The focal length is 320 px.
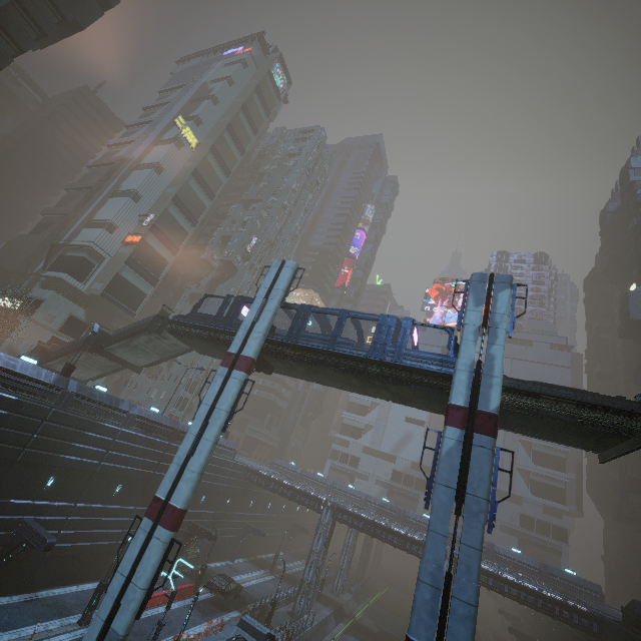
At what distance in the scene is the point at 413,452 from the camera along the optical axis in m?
75.6

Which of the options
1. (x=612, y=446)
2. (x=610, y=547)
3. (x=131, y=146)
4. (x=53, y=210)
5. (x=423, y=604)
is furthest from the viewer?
(x=610, y=547)

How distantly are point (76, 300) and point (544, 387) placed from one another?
5067 centimetres

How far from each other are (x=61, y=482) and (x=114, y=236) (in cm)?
3186

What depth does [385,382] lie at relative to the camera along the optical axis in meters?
19.1

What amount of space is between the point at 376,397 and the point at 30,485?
81.9 feet

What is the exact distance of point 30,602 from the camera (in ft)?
73.2

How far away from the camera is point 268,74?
62.7m

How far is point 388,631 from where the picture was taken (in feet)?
146

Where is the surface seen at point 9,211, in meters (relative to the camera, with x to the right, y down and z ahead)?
(-73.32, -25.62, 75.56)

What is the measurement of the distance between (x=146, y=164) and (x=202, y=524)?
5117cm

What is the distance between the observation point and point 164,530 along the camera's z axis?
16.7 m

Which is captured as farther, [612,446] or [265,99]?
[265,99]

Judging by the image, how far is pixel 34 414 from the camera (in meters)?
21.9

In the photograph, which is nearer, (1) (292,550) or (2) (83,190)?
(2) (83,190)

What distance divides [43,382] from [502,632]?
8769 centimetres

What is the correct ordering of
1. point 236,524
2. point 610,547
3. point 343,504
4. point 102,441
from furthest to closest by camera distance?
point 610,547
point 236,524
point 343,504
point 102,441

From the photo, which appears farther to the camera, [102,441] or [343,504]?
[343,504]

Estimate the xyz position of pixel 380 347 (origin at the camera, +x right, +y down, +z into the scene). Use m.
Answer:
(3.62, 1.61, 19.47)

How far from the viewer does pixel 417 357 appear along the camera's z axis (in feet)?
60.6

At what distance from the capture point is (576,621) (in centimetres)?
2805

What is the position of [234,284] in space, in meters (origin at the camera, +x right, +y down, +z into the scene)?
(-15.81, -6.56, 59.16)

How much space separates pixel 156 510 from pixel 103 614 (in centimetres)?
470
